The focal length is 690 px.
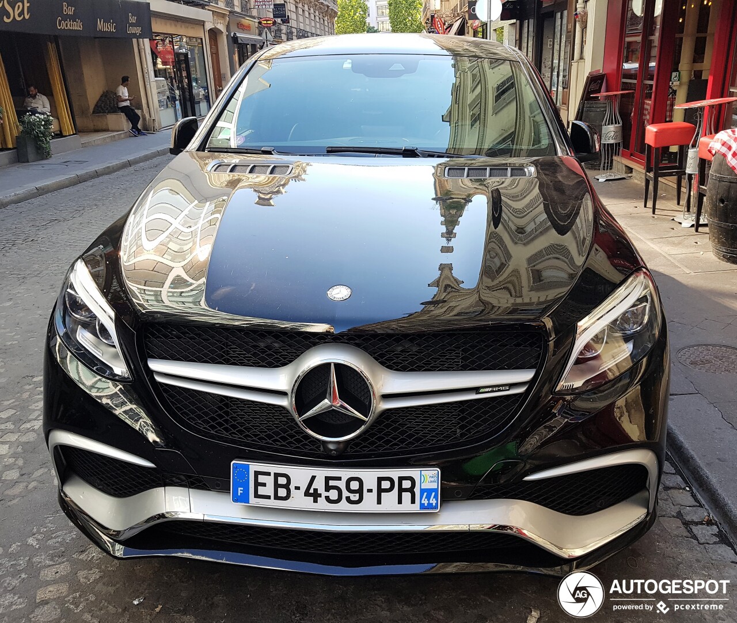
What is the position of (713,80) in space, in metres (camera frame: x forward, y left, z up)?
(7.32, -3.68, 2.46)

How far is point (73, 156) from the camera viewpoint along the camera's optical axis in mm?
15008

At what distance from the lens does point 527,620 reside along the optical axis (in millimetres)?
2031

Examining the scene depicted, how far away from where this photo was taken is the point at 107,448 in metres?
1.84

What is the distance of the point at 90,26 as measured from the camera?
55.5 feet

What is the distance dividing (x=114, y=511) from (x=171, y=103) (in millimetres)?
23551

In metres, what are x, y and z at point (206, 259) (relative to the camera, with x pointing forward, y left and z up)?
(2.02, 0.48, 0.15)

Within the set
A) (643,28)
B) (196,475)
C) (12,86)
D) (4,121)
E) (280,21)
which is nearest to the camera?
(196,475)

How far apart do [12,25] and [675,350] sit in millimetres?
14229

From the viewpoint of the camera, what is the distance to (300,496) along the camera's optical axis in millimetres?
1745

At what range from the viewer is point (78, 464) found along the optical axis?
6.44 feet

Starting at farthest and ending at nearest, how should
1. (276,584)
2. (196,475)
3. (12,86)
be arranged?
(12,86)
(276,584)
(196,475)

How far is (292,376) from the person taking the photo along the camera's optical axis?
172cm

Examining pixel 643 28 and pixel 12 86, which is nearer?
pixel 643 28

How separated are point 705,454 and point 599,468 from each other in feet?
4.28

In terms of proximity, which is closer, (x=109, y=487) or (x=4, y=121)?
(x=109, y=487)

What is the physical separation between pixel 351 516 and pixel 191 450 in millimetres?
448

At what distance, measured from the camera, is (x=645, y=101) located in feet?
31.6

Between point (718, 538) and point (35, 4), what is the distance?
15997 millimetres

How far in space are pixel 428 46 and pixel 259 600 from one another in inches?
107

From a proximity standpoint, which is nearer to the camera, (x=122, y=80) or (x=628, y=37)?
(x=628, y=37)

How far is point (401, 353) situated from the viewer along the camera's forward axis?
1740 millimetres

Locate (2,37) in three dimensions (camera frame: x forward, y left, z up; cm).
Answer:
(1678, 895, 670)
